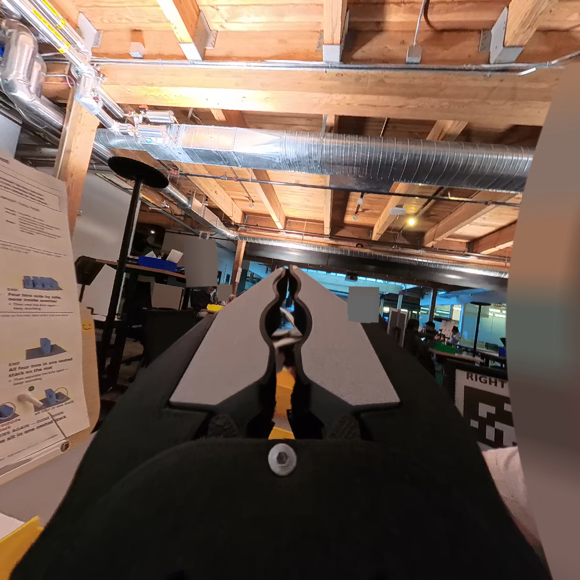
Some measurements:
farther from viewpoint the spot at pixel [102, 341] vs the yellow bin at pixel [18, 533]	the spot at pixel [102, 341]
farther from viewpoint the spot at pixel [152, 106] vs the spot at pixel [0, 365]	the spot at pixel [152, 106]
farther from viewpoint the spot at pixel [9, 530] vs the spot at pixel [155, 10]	the spot at pixel [155, 10]
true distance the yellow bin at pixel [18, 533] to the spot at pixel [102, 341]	2.07 m
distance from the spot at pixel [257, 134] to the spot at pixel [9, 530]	2.92 m
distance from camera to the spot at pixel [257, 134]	2.52 m
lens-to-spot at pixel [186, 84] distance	2.22 m
